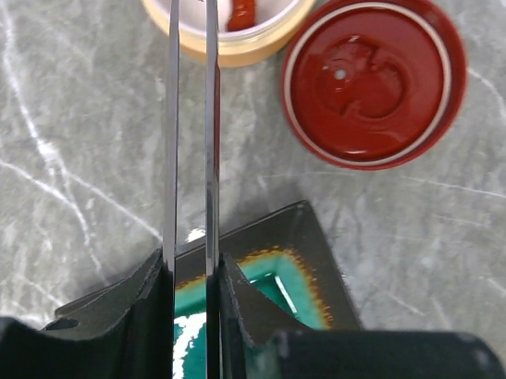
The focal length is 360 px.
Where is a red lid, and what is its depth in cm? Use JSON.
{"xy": [375, 71], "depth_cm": 24.6}
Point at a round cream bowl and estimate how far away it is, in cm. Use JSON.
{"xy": [256, 41], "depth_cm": 21.5}
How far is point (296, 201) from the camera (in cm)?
26.8
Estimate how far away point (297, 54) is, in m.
0.250
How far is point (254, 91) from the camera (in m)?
0.263
